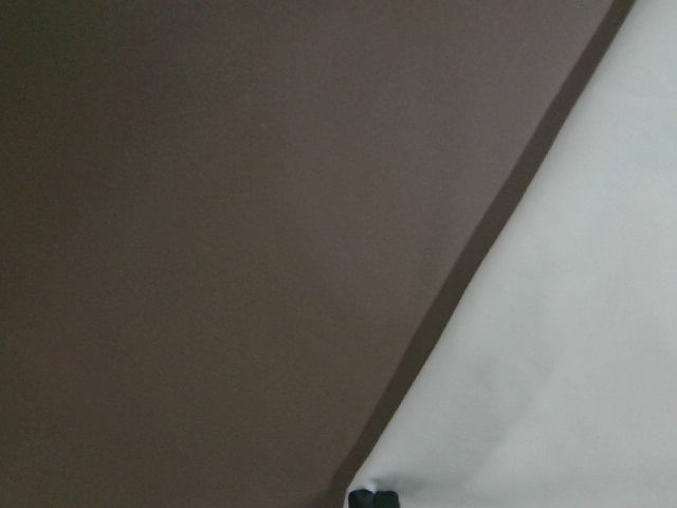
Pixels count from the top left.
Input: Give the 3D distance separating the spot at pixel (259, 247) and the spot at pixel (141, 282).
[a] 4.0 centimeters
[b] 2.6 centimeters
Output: a
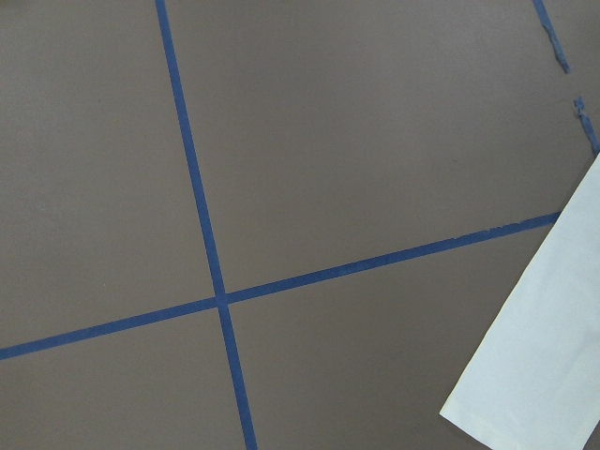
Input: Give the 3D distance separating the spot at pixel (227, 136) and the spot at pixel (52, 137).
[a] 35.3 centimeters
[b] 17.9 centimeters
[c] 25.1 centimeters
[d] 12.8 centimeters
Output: b
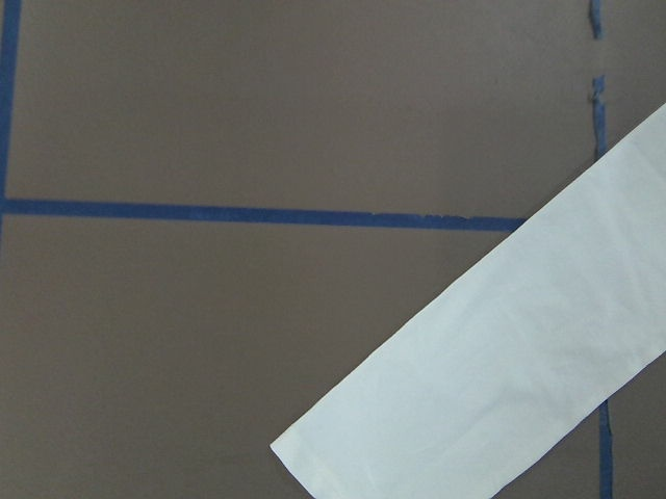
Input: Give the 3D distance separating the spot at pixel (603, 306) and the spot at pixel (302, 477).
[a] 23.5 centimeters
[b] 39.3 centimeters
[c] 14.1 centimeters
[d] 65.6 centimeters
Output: a
